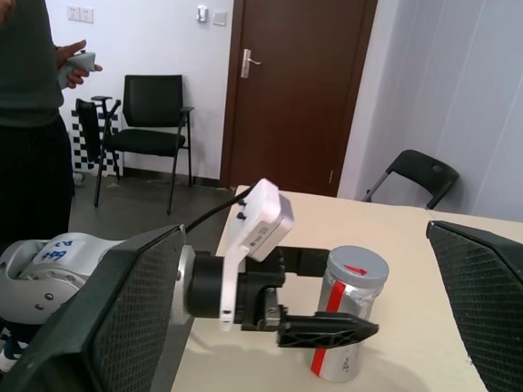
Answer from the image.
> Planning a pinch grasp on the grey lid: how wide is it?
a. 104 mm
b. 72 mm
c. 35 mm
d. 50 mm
d
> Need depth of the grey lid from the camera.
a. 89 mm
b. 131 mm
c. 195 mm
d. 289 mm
d
